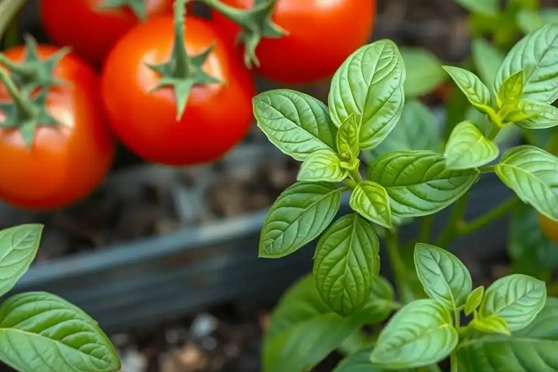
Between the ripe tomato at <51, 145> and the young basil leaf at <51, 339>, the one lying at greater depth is the ripe tomato.
